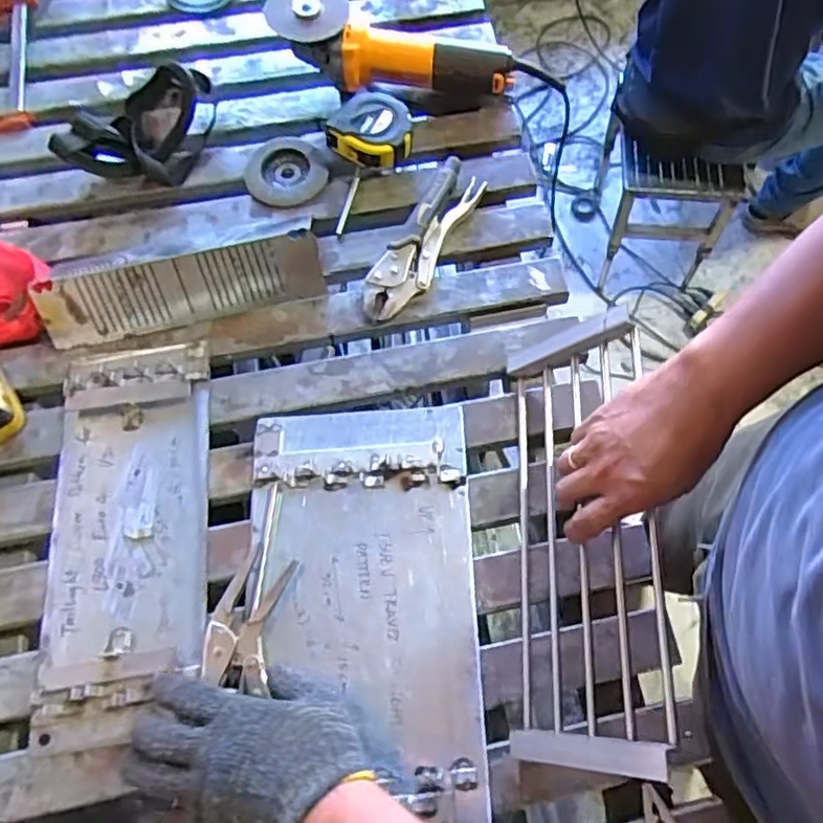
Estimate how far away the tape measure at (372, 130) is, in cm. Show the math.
Opposite edges: (323, 129), (412, 129)
Real size across the line of sight ≈ 10.4 cm
Size in pixels = 412 - 323 = 89 px
Focal length ≈ 650 px
Distance = focal length * real size / size in pixels = 650 * 10.4 / 89 = 76.0 cm
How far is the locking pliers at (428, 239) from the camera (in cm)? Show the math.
Opposite edges: (474, 178), (374, 323)
Real size across the line of sight ≈ 19.3 cm
Size in pixels = sqrt((474 - 374)^2 + (323 - 178)^2) = 176 px
Distance = focal length * real size / size in pixels = 650 * 19.3 / 176 = 71.3 cm
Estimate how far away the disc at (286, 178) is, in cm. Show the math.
Opposite edges: (243, 173), (329, 173)
Real size across the line of sight ≈ 10.0 cm
Size in pixels = 329 - 243 = 86 px
Distance = focal length * real size / size in pixels = 650 * 10.0 / 86 = 75.6 cm
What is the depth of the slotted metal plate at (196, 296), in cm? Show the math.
Opposite edges: (38, 315), (321, 262)
Real size across the line of sight ≈ 29.9 cm
Size in pixels = sqrt((321 - 38)^2 + (315 - 262)^2) = 288 px
Distance = focal length * real size / size in pixels = 650 * 29.9 / 288 = 67.5 cm
